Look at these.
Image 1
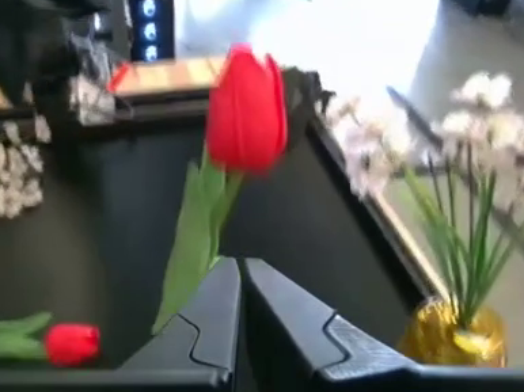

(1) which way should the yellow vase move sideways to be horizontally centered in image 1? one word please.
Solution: left
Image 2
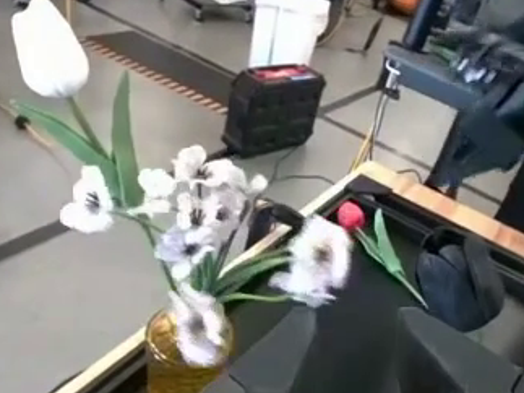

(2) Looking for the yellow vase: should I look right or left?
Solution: left
